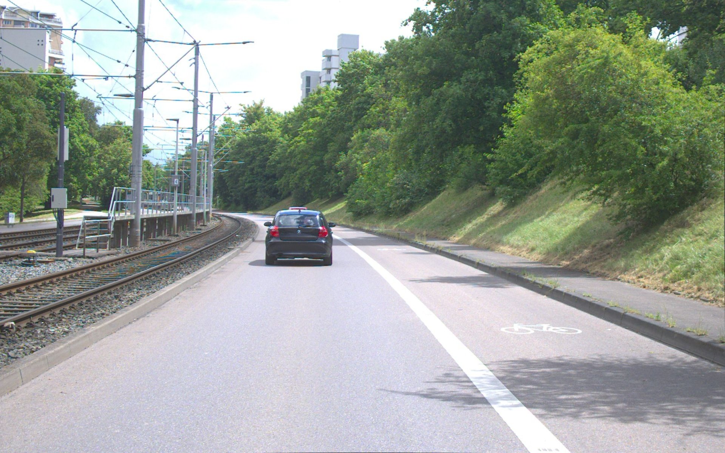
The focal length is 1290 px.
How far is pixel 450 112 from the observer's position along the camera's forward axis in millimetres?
56961

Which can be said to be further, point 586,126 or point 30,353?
point 586,126

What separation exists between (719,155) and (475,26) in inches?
1271

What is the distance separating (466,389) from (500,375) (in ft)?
3.02

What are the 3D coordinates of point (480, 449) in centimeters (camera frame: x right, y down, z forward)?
(76, 143, 819)

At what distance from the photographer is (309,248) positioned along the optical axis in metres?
32.0

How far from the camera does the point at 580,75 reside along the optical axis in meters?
27.4

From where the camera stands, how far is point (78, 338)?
13.6m

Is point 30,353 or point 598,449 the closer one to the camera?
point 598,449

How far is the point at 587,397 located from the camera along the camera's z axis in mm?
10531

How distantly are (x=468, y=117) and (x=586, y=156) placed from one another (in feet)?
95.8

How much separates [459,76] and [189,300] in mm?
39459

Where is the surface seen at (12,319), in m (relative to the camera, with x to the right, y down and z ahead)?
(-4.59, 1.28, 17.06)

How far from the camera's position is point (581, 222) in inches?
1405

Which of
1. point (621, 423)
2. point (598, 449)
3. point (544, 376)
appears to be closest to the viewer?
point (598, 449)

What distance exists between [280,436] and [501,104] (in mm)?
46724

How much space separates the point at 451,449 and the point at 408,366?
4.32 metres

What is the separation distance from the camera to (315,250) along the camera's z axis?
31.7 metres

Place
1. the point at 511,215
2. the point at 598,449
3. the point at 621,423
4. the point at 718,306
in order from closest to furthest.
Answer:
the point at 598,449 < the point at 621,423 < the point at 718,306 < the point at 511,215

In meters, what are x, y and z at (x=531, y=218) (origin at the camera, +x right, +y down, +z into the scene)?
(5.74, -0.11, 43.25)

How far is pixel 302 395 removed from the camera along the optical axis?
34.7 feet

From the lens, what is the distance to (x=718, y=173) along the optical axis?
1038 inches

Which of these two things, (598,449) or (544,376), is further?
(544,376)
